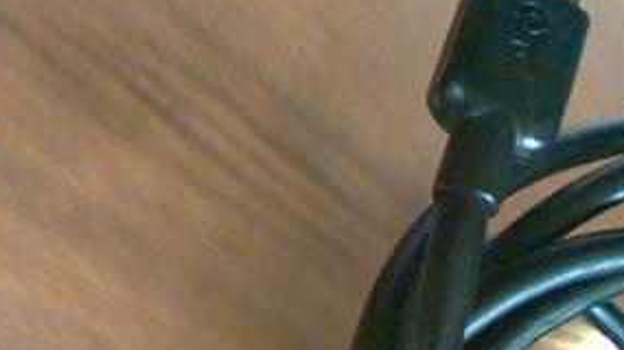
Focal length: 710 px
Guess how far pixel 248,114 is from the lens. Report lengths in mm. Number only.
313
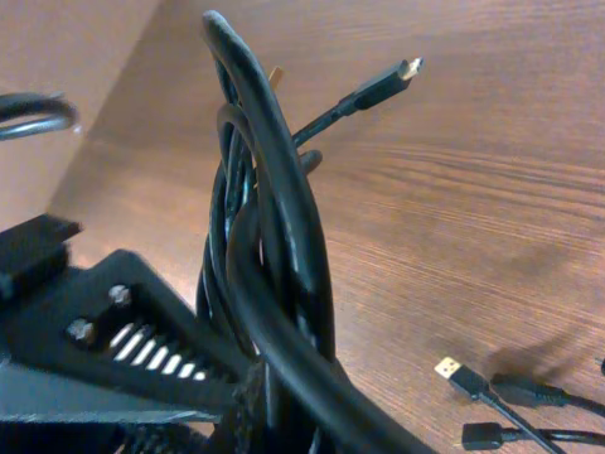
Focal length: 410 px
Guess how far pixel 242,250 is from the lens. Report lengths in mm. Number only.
82
